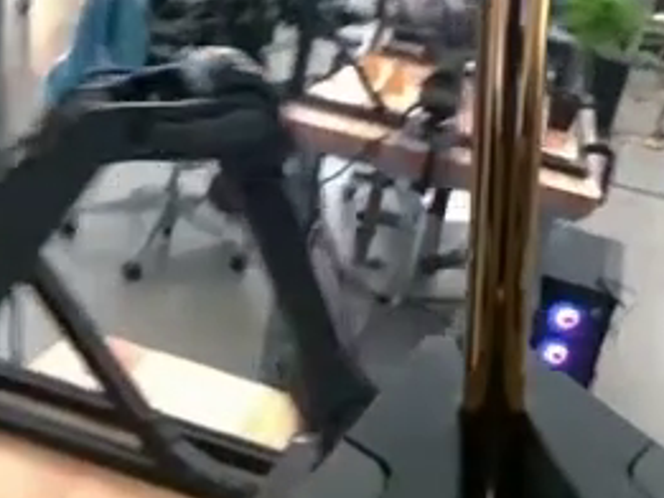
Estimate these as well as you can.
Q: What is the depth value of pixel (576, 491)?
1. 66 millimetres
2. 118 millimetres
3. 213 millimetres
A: 1
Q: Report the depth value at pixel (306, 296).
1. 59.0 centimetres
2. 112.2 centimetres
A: 1
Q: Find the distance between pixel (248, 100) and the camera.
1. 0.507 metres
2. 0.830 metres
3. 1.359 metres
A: 1
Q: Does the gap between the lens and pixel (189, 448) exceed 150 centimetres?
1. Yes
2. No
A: 2
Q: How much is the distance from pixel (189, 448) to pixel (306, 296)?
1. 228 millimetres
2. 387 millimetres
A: 1
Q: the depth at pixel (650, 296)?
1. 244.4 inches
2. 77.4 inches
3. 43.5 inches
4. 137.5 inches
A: 4
